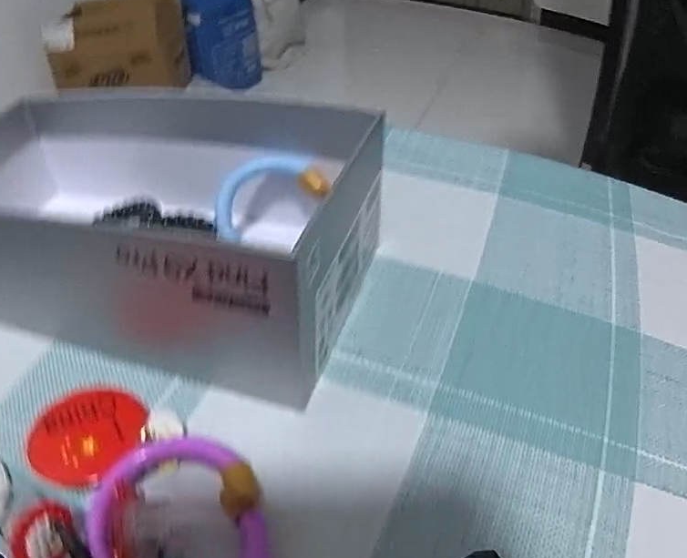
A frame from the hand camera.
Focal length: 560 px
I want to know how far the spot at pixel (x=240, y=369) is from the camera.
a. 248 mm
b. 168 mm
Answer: b.
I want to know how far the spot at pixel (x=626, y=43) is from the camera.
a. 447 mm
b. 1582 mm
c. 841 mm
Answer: c.
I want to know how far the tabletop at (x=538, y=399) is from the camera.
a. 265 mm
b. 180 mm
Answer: b.
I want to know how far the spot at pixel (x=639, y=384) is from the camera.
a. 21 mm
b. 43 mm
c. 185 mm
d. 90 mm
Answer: c.
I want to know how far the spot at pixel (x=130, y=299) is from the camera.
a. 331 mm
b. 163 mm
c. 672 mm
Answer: b.
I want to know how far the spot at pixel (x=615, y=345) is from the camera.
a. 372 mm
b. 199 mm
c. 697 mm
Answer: b.
